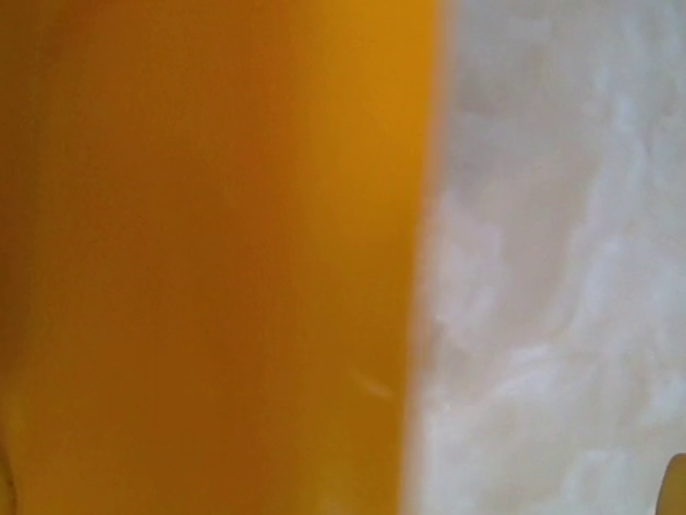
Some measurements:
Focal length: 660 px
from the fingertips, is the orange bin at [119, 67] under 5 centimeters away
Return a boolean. False
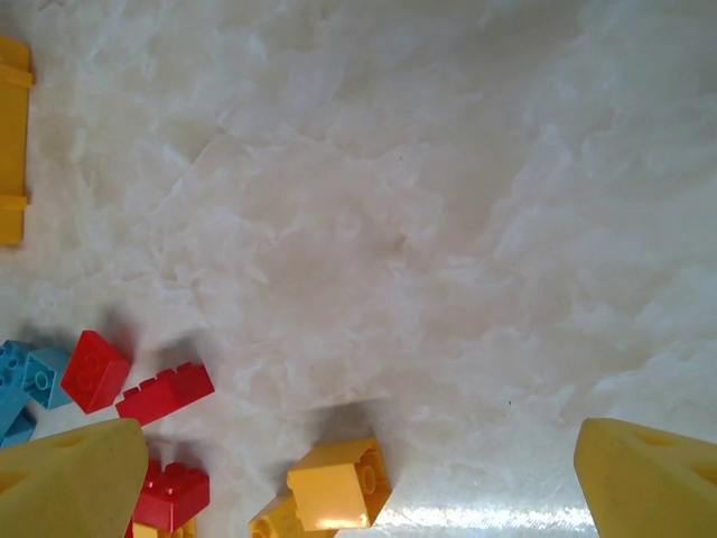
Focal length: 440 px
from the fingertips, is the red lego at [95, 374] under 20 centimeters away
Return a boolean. False
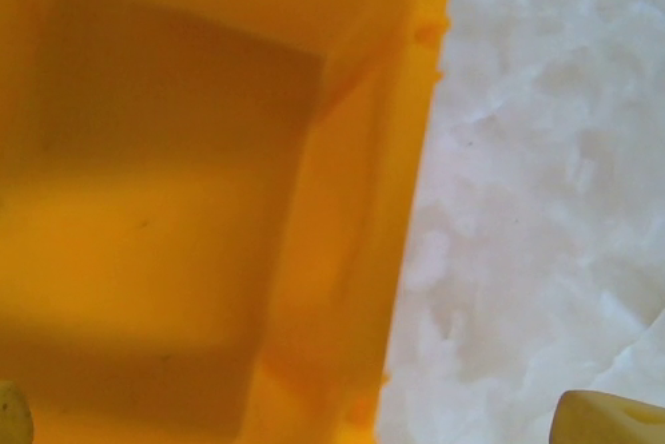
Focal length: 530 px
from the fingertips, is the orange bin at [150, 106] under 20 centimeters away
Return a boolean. True
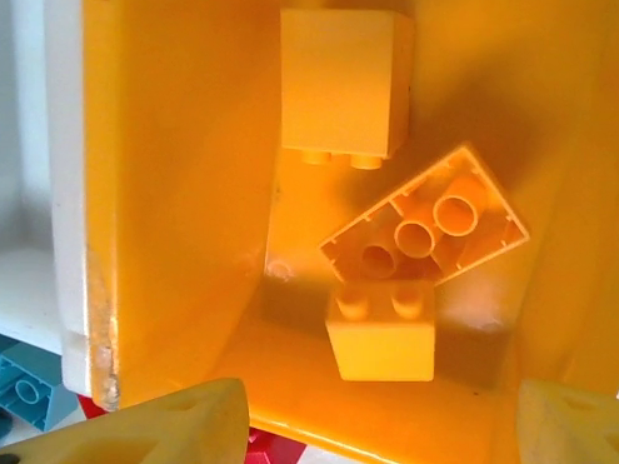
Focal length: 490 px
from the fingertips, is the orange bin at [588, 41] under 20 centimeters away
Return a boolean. True
